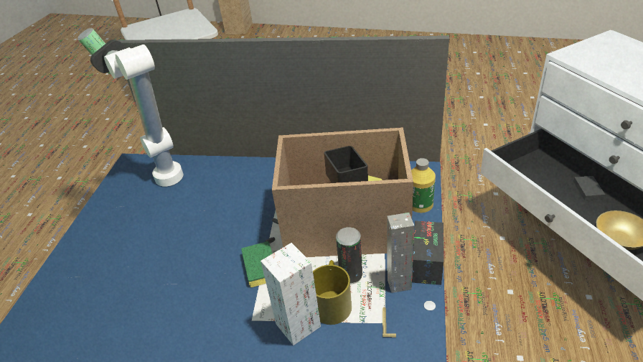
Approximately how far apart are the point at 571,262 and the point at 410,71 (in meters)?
1.02

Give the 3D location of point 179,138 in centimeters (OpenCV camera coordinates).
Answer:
(-49.6, -14.6, 181.5)

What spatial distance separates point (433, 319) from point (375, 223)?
239mm

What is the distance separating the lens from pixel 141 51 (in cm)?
120.5

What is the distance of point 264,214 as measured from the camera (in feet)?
4.53

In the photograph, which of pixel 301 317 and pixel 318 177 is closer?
pixel 301 317

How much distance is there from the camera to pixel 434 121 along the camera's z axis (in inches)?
63.40

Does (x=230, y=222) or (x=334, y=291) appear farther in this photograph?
(x=230, y=222)

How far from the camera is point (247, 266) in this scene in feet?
3.97

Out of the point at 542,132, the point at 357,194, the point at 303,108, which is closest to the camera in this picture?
the point at 357,194

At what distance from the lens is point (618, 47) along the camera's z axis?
1779 millimetres

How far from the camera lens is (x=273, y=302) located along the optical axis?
1045 millimetres

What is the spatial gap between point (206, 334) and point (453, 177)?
155.3cm

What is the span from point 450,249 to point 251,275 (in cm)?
108.7

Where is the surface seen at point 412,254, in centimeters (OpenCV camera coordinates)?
(18.9, 15.2, 107.8)

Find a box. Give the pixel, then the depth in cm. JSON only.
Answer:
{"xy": [428, 253], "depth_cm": 112.8}

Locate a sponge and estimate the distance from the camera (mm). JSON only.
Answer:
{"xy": [254, 263], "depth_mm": 1216}

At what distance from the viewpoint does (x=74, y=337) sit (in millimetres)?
1134

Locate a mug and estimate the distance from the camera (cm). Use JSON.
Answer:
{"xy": [329, 286], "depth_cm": 115.4}

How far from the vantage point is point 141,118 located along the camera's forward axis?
53.11 inches
